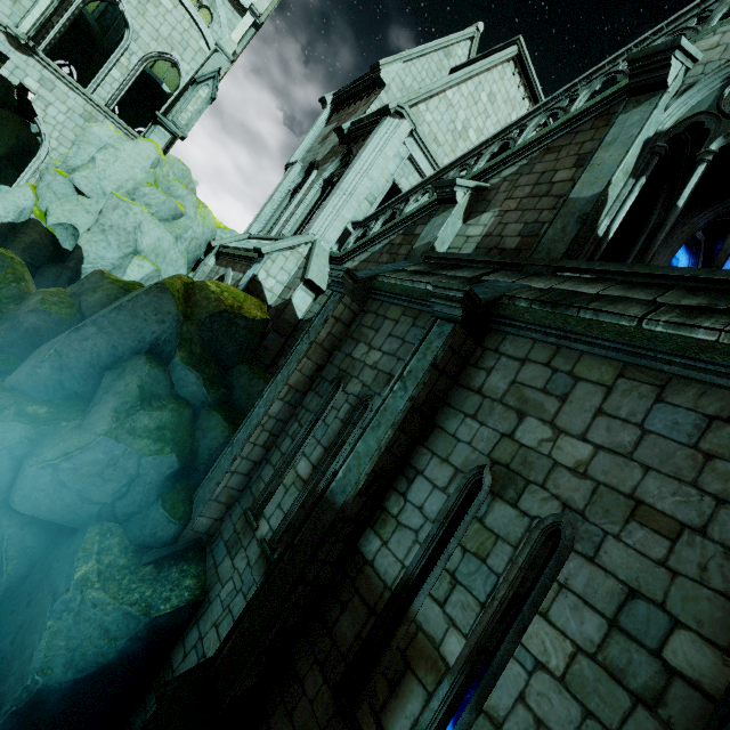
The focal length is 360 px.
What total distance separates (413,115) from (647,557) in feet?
47.0

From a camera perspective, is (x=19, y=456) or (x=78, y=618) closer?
(x=78, y=618)

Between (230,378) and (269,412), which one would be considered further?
(230,378)

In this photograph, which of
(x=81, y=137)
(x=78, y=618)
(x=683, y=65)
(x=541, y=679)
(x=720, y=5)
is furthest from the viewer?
(x=81, y=137)

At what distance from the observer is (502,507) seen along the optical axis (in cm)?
404

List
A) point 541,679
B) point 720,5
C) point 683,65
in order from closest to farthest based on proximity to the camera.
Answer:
1. point 541,679
2. point 683,65
3. point 720,5

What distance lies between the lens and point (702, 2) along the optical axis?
6828 mm

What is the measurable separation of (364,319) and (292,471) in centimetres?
327

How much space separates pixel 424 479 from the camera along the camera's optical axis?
4.84 m

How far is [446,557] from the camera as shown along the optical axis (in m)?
4.17

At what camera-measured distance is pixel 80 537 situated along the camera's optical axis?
6480 mm

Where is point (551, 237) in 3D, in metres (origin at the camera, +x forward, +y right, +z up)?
(6.16, 3.15, 2.15)

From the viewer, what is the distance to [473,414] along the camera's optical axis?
4828 millimetres

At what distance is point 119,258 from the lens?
14.3 metres

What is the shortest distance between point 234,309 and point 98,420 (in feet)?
12.4

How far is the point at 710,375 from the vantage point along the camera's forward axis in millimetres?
3377

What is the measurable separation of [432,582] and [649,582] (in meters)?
2.05

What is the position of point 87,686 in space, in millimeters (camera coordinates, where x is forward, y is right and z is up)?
(5312, -4042, -4673)

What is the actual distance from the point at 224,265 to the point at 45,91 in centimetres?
1242

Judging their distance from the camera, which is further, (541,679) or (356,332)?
(356,332)

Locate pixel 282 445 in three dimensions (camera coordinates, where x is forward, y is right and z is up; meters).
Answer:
(7.27, -1.65, -1.60)

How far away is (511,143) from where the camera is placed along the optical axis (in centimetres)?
875

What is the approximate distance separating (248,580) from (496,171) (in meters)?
9.95
